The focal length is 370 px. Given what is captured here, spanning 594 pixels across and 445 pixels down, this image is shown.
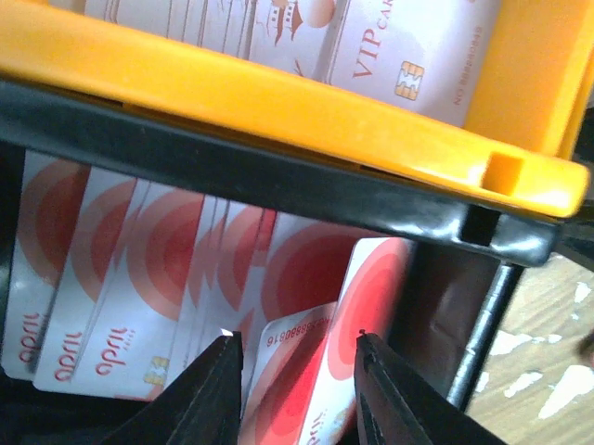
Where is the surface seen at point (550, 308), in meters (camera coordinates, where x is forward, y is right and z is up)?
(0.166, 0.118, -0.038)

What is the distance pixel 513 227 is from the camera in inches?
2.60

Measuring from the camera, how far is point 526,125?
0.106m

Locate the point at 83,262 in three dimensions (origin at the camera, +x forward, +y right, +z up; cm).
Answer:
(12.1, -7.1, -1.2)

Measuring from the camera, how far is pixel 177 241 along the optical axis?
0.124 meters

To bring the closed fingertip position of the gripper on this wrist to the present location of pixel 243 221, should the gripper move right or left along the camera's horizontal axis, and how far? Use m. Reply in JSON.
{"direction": "left", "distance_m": 0.019}

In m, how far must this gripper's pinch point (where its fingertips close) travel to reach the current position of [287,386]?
0.038

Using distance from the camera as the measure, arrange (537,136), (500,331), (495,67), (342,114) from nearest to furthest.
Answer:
(342,114) → (537,136) → (495,67) → (500,331)

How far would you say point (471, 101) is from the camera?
129 mm

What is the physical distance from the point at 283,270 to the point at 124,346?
0.063 m

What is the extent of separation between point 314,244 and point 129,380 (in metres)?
0.085

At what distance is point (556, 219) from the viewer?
0.068 meters

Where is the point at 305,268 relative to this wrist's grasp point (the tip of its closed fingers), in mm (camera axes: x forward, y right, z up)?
(35, 3, 19)

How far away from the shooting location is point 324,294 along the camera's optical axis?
0.133 m

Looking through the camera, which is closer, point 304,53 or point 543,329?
point 304,53

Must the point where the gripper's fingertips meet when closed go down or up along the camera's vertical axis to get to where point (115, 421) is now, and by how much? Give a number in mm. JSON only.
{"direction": "down", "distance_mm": 37}

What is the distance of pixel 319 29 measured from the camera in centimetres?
11.5

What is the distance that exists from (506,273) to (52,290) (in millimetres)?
147

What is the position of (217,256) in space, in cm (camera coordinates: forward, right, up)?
(12.7, -2.7, -1.0)

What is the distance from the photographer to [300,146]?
60 millimetres

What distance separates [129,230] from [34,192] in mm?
32

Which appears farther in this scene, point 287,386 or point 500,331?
point 500,331

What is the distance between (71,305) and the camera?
0.123 m

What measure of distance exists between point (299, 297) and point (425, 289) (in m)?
0.045

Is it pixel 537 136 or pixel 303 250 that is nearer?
pixel 537 136

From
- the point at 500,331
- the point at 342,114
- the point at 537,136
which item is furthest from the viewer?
the point at 500,331

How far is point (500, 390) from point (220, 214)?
157 mm
